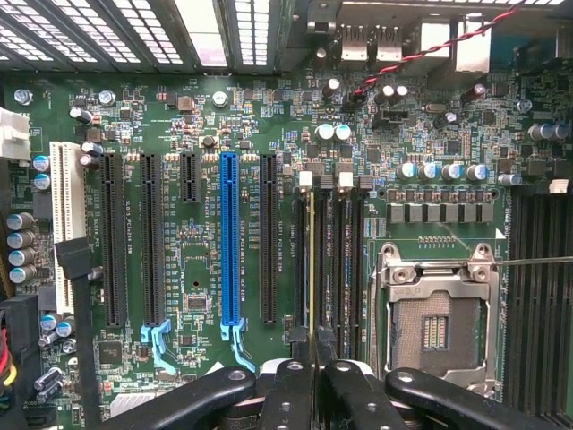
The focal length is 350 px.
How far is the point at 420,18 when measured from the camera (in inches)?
6.43

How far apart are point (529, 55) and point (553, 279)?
5.04 inches

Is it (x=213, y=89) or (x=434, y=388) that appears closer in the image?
(x=434, y=388)

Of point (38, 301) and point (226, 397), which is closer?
point (226, 397)

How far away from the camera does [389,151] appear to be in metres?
0.20

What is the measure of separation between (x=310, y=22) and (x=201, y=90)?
6.5 cm

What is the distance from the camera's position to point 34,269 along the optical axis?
0.604ft

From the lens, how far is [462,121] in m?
0.20

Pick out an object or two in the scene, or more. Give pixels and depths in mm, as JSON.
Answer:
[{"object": "ram", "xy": [312, 268], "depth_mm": 184}, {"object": "open processor socket", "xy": [438, 322], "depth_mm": 200}]

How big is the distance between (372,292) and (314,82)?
12.0 cm

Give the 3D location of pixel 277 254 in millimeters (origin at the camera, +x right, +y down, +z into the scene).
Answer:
(-4, 19, 193)

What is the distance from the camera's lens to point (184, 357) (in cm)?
19.4

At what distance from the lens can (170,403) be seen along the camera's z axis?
8.9 centimetres

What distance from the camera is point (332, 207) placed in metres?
0.19

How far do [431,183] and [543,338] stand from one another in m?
0.12

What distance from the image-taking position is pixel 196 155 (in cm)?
18.2

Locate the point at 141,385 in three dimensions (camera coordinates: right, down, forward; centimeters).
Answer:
(-8.0, 9.2, 19.4)

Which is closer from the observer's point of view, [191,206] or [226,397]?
[226,397]
